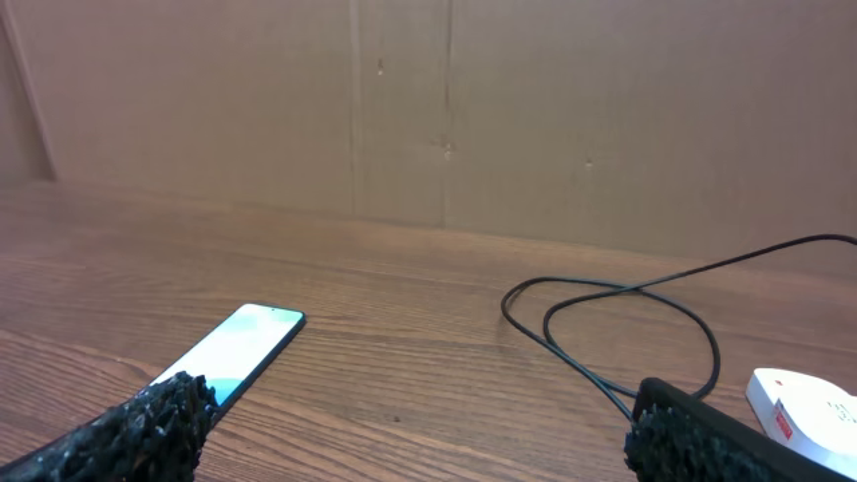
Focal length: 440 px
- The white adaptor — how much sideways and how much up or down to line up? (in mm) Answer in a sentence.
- Move the gripper 235 mm right and 135 mm down.
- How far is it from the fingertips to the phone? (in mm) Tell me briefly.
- Something like 337 mm.
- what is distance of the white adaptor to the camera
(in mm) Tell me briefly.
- Depth: 266 mm.
